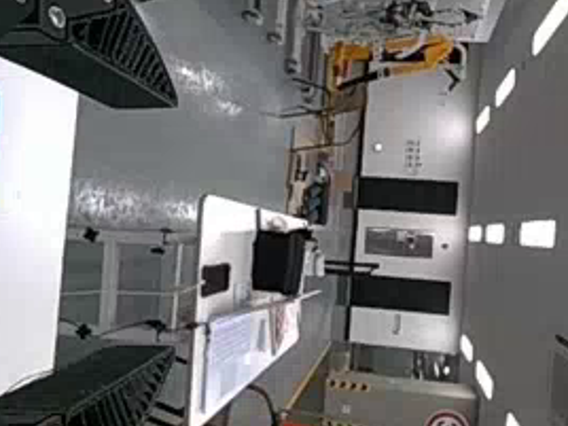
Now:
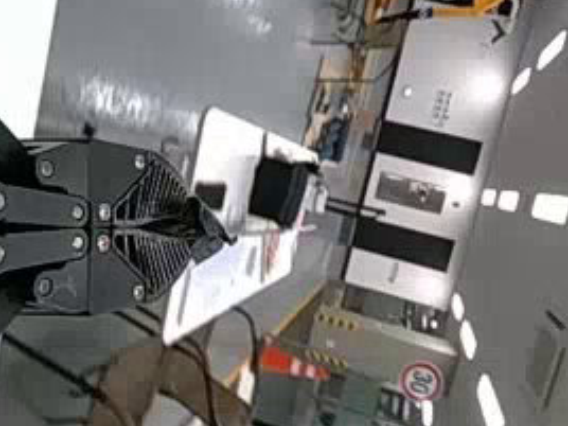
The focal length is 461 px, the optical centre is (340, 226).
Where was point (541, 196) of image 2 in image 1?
[525, 224]
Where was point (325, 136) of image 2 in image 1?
[307, 202]
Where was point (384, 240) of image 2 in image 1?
[382, 293]
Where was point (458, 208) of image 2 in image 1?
[448, 249]
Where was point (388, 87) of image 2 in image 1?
[360, 146]
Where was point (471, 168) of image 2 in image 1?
[452, 208]
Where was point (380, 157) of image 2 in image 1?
[363, 213]
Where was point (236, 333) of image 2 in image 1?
[253, 413]
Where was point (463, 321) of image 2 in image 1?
[475, 361]
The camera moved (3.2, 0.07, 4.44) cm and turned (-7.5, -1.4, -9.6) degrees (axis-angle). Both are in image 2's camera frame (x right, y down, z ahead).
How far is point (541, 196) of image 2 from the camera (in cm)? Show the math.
In image 1: (525, 224)
Lens distortion: small
Corrected for the turn = (525, 224) rotated by (7.5, 1.4, 9.6) degrees = (542, 196)
Disparity in x = 542 - 541 = 1 px, too small to triangulate
Depth by eye ~ 533.0 cm
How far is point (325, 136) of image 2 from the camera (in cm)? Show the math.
In image 1: (307, 202)
Lens distortion: small
Corrected for the turn = (307, 202) rotated by (7.5, 1.4, 9.6) degrees = (327, 137)
Disparity in x = 327 - 325 = 2 px, too small to triangulate
Depth by eye ~ 498.6 cm
